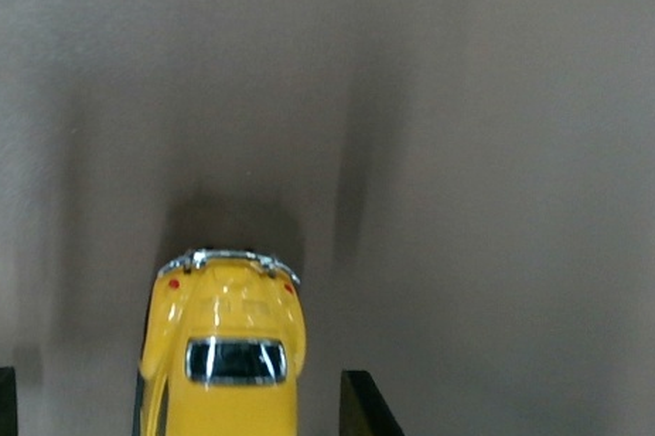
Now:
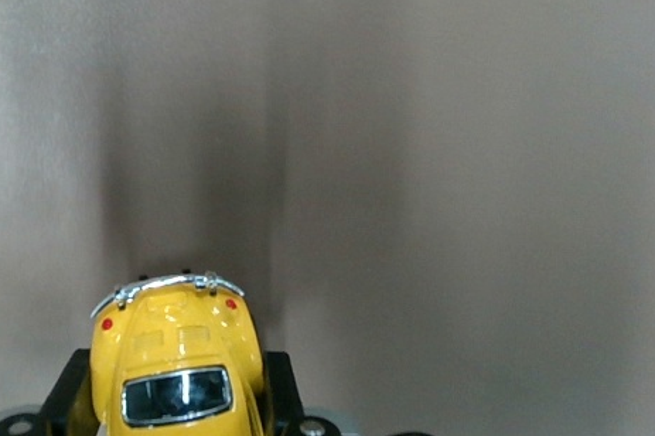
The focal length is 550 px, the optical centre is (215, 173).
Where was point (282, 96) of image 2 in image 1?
[322, 131]
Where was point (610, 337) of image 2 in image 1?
[639, 409]
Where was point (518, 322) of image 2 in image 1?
[546, 387]
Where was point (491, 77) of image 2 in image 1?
[543, 126]
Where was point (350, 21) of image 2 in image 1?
[401, 55]
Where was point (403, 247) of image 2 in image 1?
[435, 301]
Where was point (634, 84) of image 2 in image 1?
out of view
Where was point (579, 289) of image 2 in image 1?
[611, 357]
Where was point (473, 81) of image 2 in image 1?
[523, 129]
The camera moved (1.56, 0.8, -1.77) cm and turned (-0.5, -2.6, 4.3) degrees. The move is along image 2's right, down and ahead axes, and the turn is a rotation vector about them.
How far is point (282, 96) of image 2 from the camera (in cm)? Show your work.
Match in image 1: (322, 131)
Lens distortion: small
With the camera's turn undone = (322, 131) rotated by (0.5, 2.6, -4.3) degrees = (345, 117)
Shift in x = 345 - 282 = 63 px
Pixels from centre = 345 - 215 = 130 px
Depth = (focal length × move right - pixels from centre × move ahead) / shift = (550 × 1.56 - 130 × (-1.77)) / 63 = (858 - (-230.1)) / 63 = 1088.1 / 63 = 17.3 cm
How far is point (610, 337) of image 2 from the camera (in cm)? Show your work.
Match in image 1: (639, 409)
Lens distortion: small
With the camera's turn undone = (639, 409) rotated by (0.5, 2.6, -4.3) degrees = (696, 378)
Shift in x = 696 - 610 = 86 px
Pixels from centre = 696 - 215 = 481 px
Depth = (focal length × move right - pixels from centre × move ahead) / shift = (550 × 1.56 - 481 × (-1.77)) / 86 = (858 - (-851.37)) / 86 = 1709.37 / 86 = 19.9 cm
